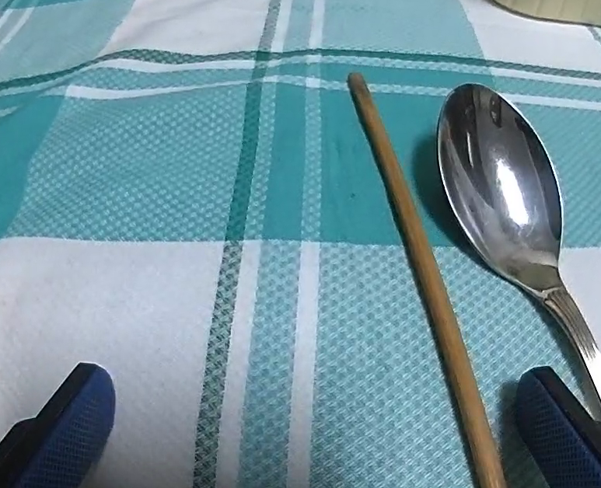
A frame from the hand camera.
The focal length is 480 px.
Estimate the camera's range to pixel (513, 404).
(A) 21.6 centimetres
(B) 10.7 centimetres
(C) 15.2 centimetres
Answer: B
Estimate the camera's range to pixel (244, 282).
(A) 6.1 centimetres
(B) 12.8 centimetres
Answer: B
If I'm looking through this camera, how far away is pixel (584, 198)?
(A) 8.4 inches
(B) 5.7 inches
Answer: B
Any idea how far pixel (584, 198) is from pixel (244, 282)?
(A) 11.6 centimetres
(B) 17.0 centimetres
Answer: A
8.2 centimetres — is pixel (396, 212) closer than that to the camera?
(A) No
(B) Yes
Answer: A
